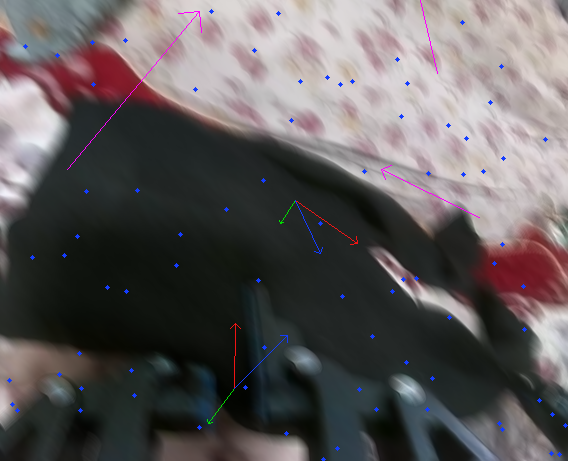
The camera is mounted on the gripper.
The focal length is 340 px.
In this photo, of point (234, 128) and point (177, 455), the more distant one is point (234, 128).
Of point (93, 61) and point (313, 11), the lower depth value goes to point (93, 61).
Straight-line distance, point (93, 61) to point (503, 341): 50.5 centimeters.
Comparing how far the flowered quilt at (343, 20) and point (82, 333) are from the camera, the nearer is point (82, 333).
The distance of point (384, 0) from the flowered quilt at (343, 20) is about 7.5 centimeters.
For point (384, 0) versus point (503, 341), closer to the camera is point (503, 341).
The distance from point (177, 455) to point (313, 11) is 43.7 centimeters.
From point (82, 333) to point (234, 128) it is 31.1 centimeters.
